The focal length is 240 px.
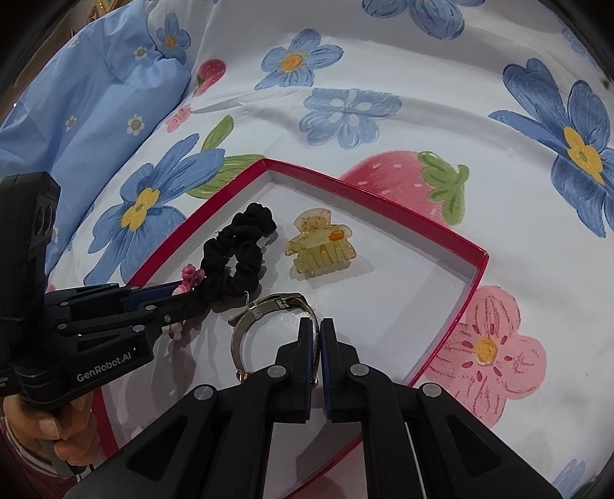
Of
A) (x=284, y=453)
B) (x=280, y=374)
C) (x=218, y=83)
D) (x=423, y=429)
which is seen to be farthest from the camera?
(x=218, y=83)

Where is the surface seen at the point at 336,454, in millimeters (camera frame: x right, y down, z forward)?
(12, 95, 89)

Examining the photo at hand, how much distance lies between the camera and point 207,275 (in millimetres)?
163

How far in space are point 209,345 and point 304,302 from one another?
0.075 m

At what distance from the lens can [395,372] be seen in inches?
4.26

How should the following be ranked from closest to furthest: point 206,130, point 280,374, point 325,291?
point 280,374 → point 325,291 → point 206,130

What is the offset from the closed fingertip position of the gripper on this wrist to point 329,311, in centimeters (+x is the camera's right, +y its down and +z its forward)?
(0.9, -0.8, 1.0)

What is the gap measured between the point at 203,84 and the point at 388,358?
23.34 inches

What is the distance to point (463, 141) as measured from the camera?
160 mm

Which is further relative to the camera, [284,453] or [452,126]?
[452,126]

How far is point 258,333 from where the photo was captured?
143 mm

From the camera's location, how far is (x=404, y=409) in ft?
0.208

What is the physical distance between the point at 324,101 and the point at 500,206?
0.701ft

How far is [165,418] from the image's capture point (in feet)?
0.163

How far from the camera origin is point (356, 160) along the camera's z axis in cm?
20.1

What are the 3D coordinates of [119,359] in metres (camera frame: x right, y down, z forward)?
(-0.084, 0.042, 0.072)

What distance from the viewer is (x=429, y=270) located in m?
0.132

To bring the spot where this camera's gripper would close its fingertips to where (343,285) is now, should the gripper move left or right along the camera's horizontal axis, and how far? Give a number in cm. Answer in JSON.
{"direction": "right", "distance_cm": 1.9}

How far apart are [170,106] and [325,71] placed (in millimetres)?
405

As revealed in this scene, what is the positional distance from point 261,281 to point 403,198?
120mm

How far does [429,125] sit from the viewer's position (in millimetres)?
178

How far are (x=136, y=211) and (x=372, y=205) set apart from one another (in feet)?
1.051

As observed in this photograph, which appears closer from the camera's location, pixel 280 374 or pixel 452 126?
pixel 280 374

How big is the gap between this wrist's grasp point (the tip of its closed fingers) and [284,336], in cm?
2.1

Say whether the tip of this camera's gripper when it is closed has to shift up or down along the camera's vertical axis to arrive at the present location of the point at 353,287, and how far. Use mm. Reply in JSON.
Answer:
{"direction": "up", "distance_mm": 22}

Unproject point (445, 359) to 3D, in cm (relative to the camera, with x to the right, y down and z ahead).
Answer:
(7.1, 5.1, 10.3)

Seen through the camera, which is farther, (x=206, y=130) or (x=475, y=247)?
(x=206, y=130)
